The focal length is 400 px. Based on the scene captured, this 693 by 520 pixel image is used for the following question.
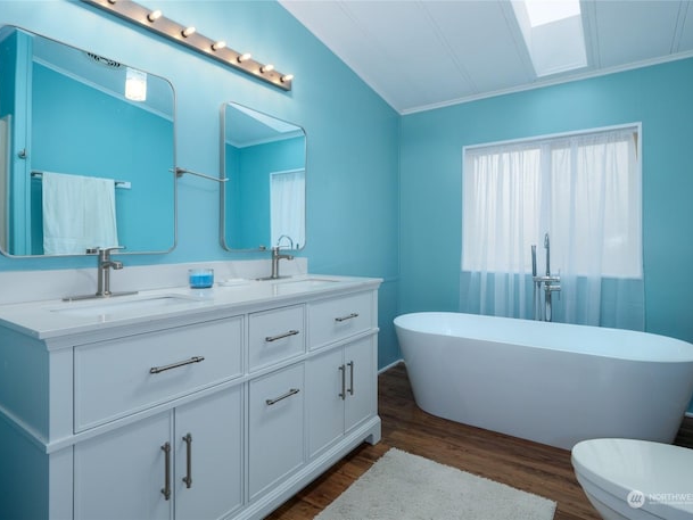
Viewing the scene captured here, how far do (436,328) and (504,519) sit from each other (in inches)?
64.2

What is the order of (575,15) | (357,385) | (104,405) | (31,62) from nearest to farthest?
(104,405) → (31,62) → (357,385) → (575,15)

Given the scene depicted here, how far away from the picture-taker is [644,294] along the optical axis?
2755 millimetres

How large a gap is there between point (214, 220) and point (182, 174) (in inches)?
10.9

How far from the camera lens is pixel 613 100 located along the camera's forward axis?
9.29 ft

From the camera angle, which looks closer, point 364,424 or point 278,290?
point 278,290

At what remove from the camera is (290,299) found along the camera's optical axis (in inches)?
66.0

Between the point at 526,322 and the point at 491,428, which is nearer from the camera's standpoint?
the point at 491,428

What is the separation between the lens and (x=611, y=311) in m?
2.88

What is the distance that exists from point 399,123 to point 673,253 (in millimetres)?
2367

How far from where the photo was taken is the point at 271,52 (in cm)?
242

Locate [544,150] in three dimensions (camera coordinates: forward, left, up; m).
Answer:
(3.12, -1.54, 0.85)

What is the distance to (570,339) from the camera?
2795 mm

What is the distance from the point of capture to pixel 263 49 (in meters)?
2.37

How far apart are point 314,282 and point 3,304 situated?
1.30m

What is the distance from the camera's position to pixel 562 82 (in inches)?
119

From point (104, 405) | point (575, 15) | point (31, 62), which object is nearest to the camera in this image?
point (104, 405)

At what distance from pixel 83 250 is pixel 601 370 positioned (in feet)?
8.06

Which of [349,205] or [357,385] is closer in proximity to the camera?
[357,385]

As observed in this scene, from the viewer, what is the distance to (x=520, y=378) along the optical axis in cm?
229

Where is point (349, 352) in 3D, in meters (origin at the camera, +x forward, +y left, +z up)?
(2.08, -0.02, -0.48)

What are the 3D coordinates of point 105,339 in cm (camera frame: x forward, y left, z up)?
(108, 64, -21)

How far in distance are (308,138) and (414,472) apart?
209 centimetres
